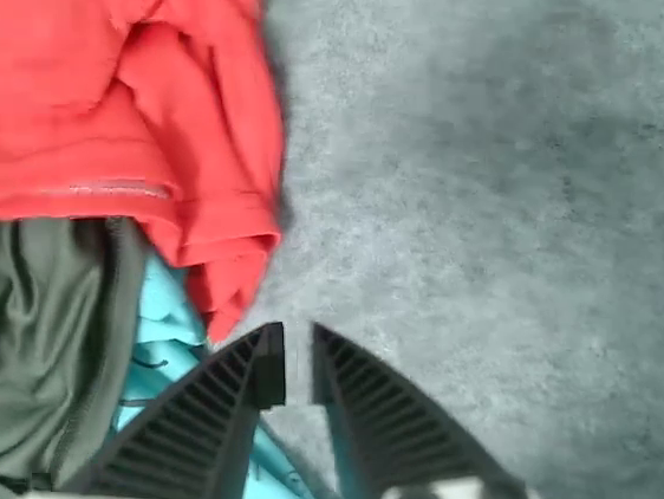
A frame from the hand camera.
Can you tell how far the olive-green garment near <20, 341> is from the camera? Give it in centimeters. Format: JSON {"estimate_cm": 21.5}
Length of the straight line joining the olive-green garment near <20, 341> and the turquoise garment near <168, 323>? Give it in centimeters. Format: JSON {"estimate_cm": 6.2}
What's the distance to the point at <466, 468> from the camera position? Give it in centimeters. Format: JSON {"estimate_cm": 8.3}
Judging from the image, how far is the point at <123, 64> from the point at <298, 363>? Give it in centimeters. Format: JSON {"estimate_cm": 14.2}
